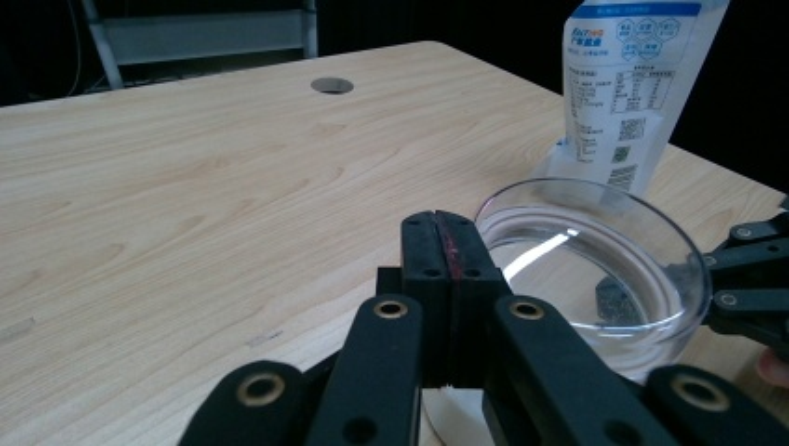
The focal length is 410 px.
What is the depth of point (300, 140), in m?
0.37
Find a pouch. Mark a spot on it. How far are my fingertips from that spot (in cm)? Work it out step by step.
Where the fingertips would meet: at (429, 250), depth ≈ 11.4 cm
Pouch: at (633, 84), depth ≈ 27.0 cm
Ahead = object depth - fingertip depth = 27.0 - 11.4 = 15.6 cm
Right of the fingertips ≈ 15.1 cm
Down from the fingertips ≈ -10.1 cm
Distance = √(ahead² + right² + down²) = √(15.6² + 15.1² + (-10.1)²) = 23.9 cm
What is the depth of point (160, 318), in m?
0.22
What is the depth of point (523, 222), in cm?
16.7
